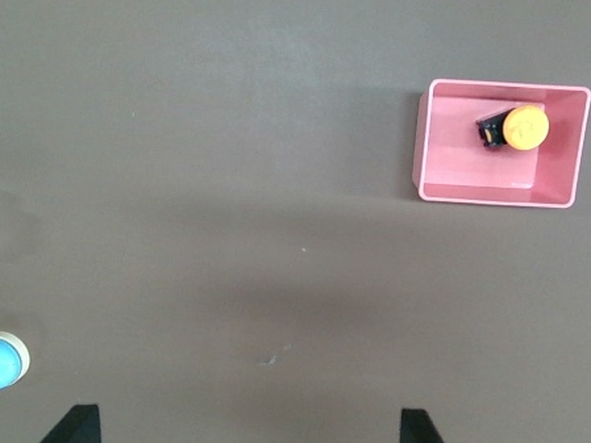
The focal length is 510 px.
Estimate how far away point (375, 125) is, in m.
0.528
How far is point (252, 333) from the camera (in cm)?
58.0
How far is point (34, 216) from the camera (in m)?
0.559
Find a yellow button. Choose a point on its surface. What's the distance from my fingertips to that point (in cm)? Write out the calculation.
Where the fingertips would meet: pixel (255, 421), depth ≈ 16.4 cm
Yellow button: pixel (524, 129), depth ≈ 44.5 cm
Ahead = object depth - fingertip depth = 44.5 - 16.4 = 28.1 cm
Right of the fingertips ≈ 21.8 cm
Down from the fingertips ≈ -15.3 cm
Total distance = sqrt(ahead^2 + right^2 + down^2) = sqrt(28.1^2 + 21.8^2 + (-15.3)^2) = 38.7 cm
